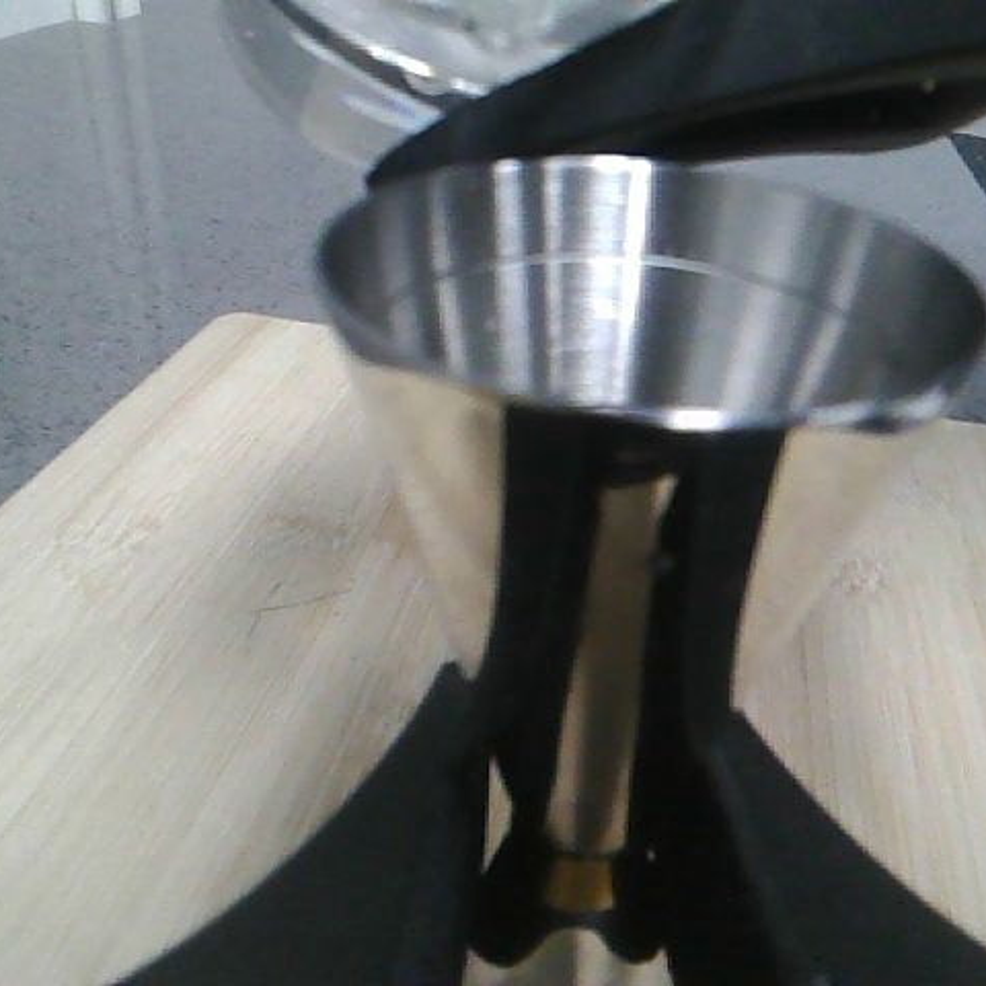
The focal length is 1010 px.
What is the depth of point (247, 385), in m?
0.279
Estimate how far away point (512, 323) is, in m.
0.087
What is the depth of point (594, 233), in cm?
8.7
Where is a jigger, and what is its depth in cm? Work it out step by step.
Pixel: (650, 378)
Opposite edges: (584, 157), (584, 927)
Size in the image = 927 - 157 = 770 px
Real size ≈ 7.0 cm
Distance = focal length × real size / size in the image = 1010 × 7.0 / 770 = 9.2 cm
